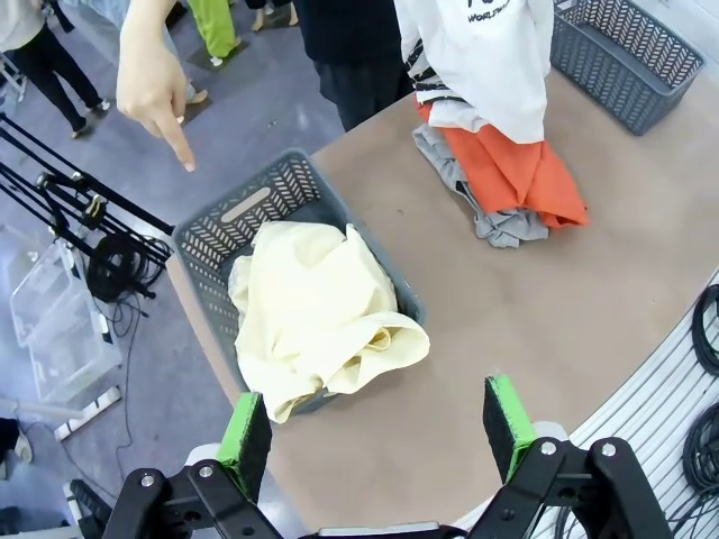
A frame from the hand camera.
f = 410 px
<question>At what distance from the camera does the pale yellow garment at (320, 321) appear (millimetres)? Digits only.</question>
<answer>467</answer>
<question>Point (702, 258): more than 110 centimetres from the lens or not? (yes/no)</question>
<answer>No</answer>
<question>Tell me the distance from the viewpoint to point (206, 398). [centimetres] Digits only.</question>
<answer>147.1</answer>
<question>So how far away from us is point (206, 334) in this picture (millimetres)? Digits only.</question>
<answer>611</answer>
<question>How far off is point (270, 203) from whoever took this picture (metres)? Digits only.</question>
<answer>0.598</answer>
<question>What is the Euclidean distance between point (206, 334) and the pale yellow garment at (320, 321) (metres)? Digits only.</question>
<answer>0.248</answer>
